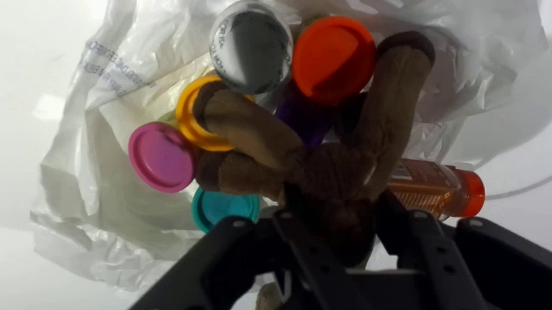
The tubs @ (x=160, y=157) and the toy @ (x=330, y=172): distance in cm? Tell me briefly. approx 12.7cm
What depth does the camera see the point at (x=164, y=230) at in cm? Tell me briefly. Around 27.8cm.
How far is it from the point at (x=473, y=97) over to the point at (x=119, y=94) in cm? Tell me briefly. About 24.2cm, straight-line.
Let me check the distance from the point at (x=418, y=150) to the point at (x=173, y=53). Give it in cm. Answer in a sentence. My estimate is 20.7cm.
